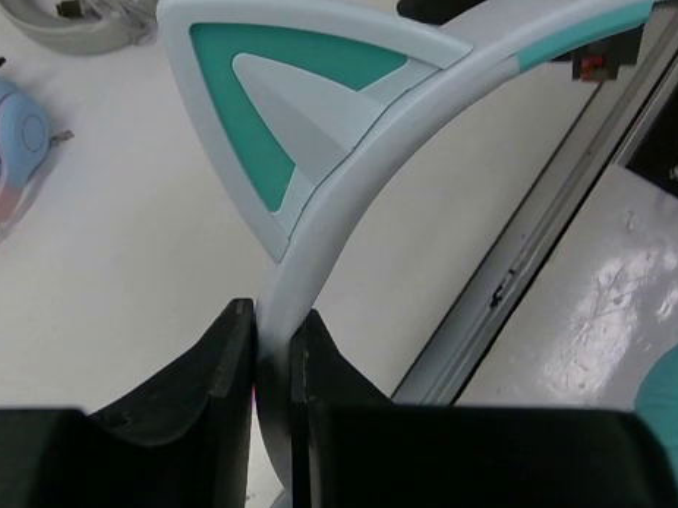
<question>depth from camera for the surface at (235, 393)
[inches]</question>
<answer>3.4</answer>
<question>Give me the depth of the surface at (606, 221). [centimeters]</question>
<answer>49.0</answer>
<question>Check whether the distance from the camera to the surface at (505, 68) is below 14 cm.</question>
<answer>yes</answer>
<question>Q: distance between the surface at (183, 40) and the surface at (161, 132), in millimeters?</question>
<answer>460</answer>
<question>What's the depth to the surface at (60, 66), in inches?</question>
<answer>21.6</answer>
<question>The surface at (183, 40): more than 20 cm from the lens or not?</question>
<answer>no</answer>
